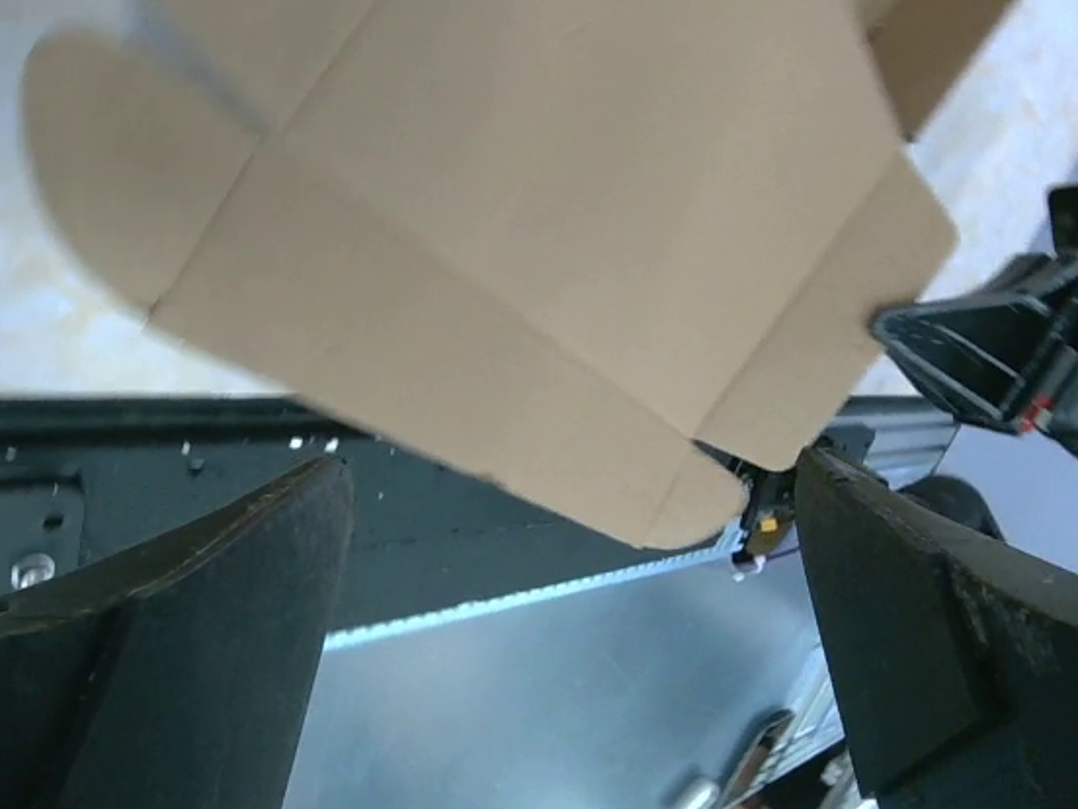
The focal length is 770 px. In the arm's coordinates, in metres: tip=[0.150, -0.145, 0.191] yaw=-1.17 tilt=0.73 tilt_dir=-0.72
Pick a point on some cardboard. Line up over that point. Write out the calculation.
Cardboard: pixel (561, 204)
Spot straight below the gripper: (287, 235)
Offset right in the image ≈ 0.098 m
Offset up in the image ≈ -0.008 m (measured in the arm's xy plane; from this camera angle, the point appears above the landing spot)
Image right, in the arm's axes = (cos(yaw), sin(yaw)) = (cos(-1.17), sin(-1.17)) = (0.390, -0.921)
Image up, in the arm's axes = (-sin(yaw), cos(yaw)) = (0.921, 0.390)
Move = offset right · image right + offset up · image up = 0.098 · (0.390, -0.921) + (-0.008) · (0.921, 0.390) = (0.031, -0.093) m
Goal = tip + move = (0.150, -0.145) + (0.031, -0.093) = (0.181, -0.238) m
Length of the move = √(0.031² + (-0.093)²) = 0.098 m
Lined up before the move (within 0.02 m)? 0.098 ≥ 0.02, so no
